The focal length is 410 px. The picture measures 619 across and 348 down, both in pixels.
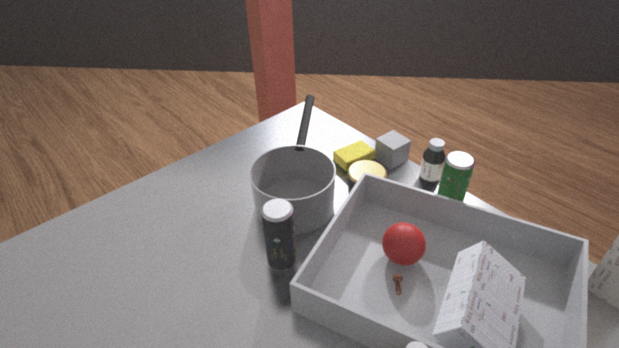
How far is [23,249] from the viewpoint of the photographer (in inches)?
31.16

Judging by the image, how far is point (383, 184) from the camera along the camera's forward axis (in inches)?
32.21

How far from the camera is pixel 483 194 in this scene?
209.5cm

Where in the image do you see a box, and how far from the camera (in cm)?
[481, 301], 58.5 cm

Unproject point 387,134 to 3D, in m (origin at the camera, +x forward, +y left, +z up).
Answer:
(0.962, -0.181, 0.091)

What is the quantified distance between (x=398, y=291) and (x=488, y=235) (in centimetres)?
21.8

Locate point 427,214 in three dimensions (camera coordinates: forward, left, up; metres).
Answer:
(0.809, -0.231, -0.079)

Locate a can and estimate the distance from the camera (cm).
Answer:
[456, 175], 75.7 cm

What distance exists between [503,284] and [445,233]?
0.18m

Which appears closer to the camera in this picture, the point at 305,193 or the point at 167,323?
the point at 167,323

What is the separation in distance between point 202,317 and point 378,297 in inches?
11.55

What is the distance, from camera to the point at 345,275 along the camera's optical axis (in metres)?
0.73

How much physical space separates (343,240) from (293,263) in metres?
0.11

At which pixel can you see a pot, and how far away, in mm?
(296, 178), 926 mm

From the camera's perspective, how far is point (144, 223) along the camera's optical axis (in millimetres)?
838

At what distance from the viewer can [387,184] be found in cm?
81.2

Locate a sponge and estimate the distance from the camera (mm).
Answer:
(352, 155), 946 mm

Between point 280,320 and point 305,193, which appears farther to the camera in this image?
point 305,193

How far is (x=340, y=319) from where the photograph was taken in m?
0.62

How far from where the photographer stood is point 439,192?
80.9cm

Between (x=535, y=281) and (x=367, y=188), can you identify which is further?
(x=367, y=188)
